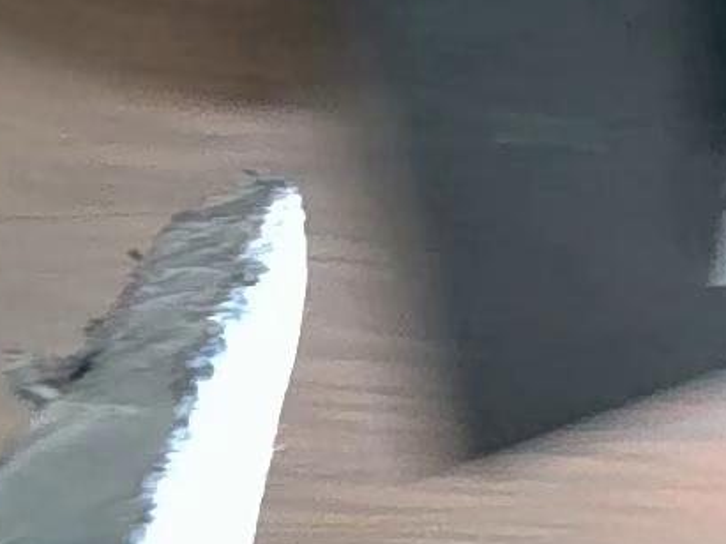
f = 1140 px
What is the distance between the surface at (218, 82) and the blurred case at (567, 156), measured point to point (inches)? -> approx 6 inches
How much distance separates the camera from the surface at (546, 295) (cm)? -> I'd say 24 centimetres.
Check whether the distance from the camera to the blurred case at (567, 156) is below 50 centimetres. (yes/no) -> yes
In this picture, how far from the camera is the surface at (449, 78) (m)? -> 0.20 metres, roughly.
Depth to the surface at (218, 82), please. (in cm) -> Maybe 35 centimetres.
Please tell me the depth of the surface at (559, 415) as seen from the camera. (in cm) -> Somewhere near 26 centimetres.
